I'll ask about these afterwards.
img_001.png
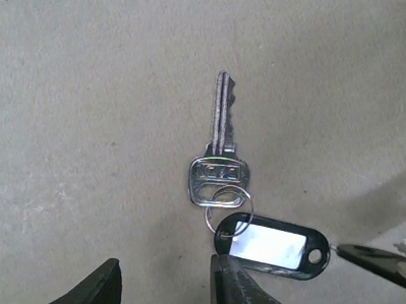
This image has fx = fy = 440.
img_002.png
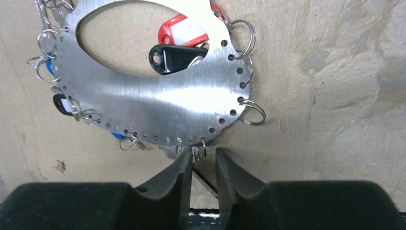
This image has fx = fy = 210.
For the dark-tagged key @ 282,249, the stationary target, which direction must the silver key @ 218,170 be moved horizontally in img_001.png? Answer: right
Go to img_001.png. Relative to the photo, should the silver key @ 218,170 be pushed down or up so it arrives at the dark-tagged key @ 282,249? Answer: down
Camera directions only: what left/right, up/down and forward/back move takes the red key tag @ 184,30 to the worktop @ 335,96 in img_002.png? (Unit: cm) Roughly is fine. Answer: right by 9 cm / down by 5 cm / back by 2 cm
